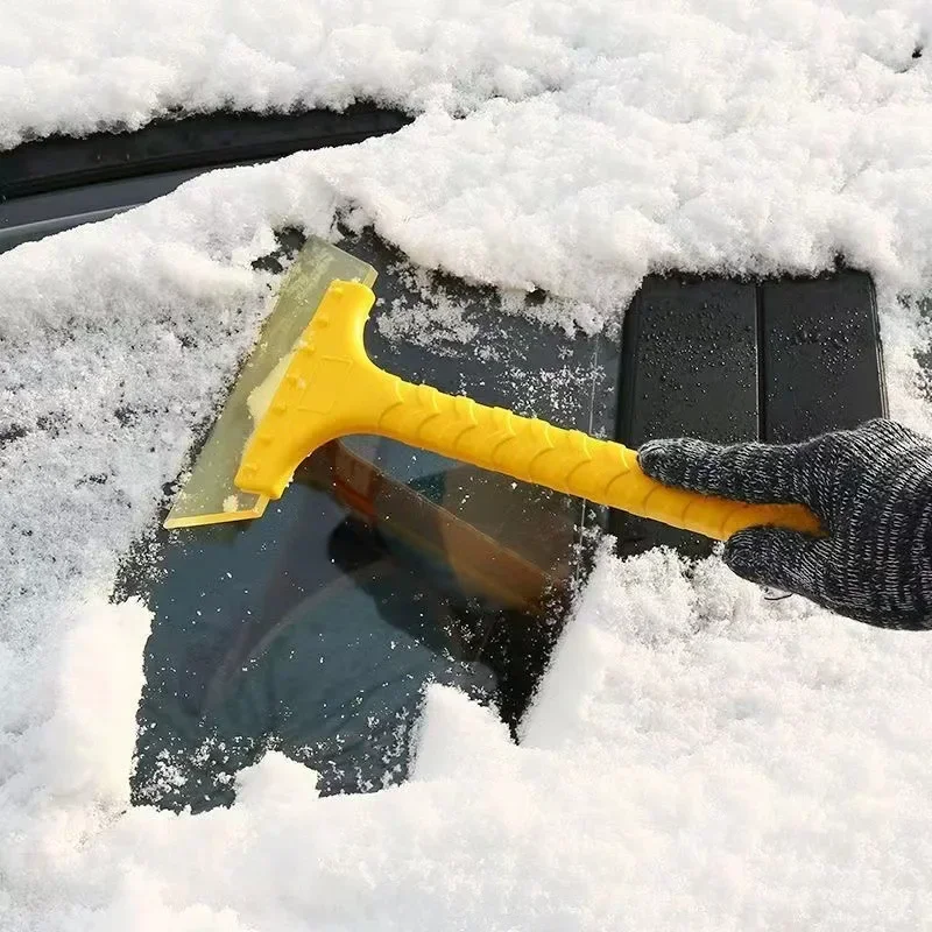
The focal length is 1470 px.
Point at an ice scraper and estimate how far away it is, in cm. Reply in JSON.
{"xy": [366, 397], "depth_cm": 56.9}
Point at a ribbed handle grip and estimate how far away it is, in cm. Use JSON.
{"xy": [563, 463], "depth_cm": 54.4}
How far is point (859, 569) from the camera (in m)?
0.50
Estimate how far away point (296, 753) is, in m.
0.56
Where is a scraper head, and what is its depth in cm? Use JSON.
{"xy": [258, 372], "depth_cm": 59.7}
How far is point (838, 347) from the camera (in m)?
0.61
